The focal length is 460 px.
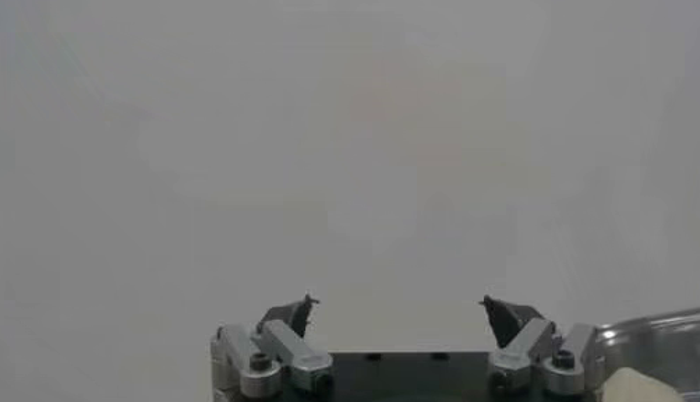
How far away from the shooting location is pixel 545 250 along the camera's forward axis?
56.8cm

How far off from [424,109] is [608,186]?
0.853 feet

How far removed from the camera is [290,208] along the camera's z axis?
0.536 metres

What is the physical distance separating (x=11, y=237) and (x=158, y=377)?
0.216 m

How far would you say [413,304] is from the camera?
0.545 m

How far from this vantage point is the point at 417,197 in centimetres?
55.0

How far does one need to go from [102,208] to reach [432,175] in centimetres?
37.6

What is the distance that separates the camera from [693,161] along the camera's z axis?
0.590 m

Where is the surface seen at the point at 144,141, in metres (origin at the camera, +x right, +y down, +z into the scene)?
(-0.228, -0.066, 0.523)

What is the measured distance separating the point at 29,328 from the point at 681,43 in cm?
85.8

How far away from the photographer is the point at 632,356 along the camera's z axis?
0.415 metres

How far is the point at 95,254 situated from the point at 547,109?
0.557 meters

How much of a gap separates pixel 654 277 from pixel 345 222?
42.3cm

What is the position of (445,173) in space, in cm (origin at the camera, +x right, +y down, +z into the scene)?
(11.6, -3.3, 55.4)

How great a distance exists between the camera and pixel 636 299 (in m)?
0.588

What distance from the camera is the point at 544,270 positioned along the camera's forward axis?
569mm

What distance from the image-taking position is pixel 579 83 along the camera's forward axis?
57.0cm

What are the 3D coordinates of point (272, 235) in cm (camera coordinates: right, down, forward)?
(-8.8, 3.9, 53.3)
